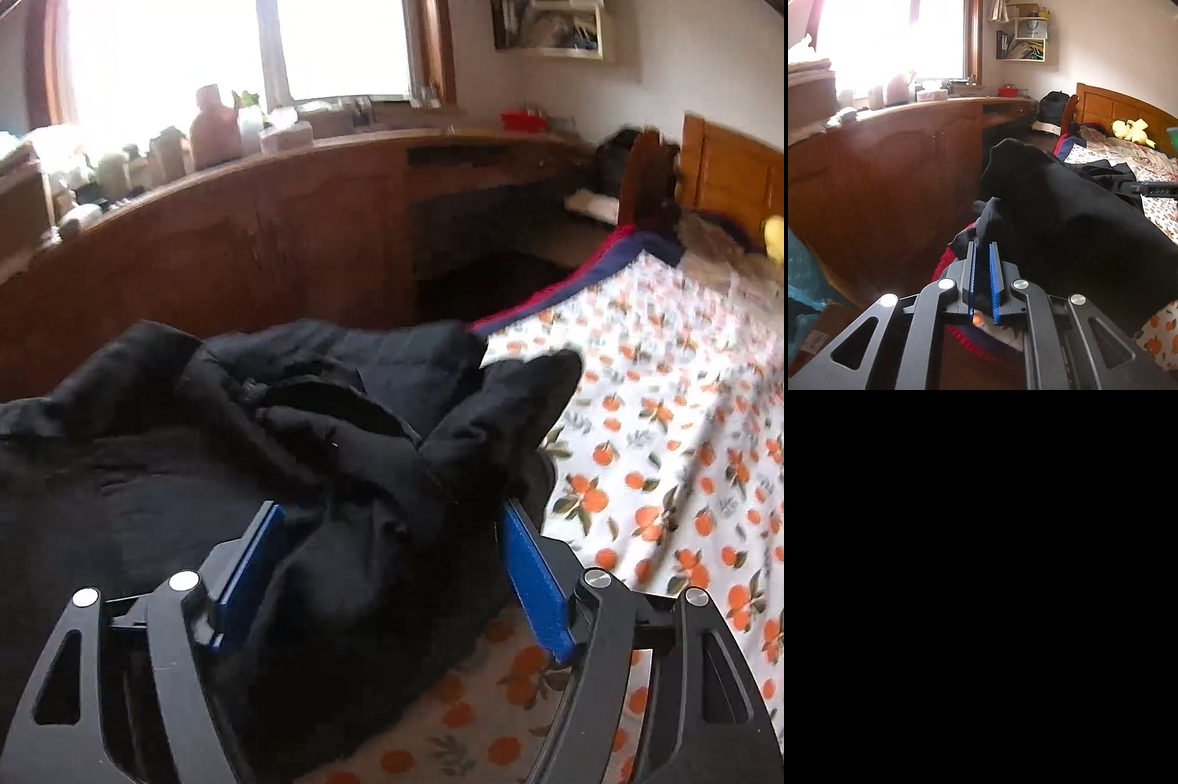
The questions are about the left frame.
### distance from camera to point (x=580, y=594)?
It's 6.3 cm away.

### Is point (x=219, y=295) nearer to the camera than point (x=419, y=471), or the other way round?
Point (x=419, y=471), it seems.

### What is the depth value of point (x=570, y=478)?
29.0 cm or so.

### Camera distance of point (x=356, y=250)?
Close to 88.1 cm.

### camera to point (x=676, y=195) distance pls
I'd say 104.6 cm.

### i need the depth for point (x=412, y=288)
About 106.2 cm from the camera.

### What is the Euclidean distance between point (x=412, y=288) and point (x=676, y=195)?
Best guess: 124.0 cm.

